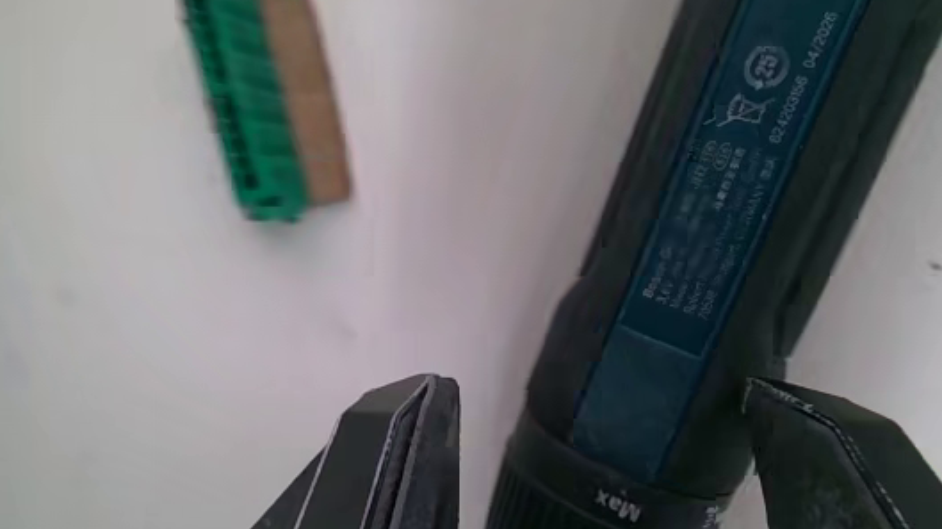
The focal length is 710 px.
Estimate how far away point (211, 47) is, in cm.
12.9
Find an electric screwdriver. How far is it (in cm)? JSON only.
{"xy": [802, 40], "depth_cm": 8.5}
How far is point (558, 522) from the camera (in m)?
0.103
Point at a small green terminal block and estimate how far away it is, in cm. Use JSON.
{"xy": [221, 4], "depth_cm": 12.9}
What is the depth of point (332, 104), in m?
0.141
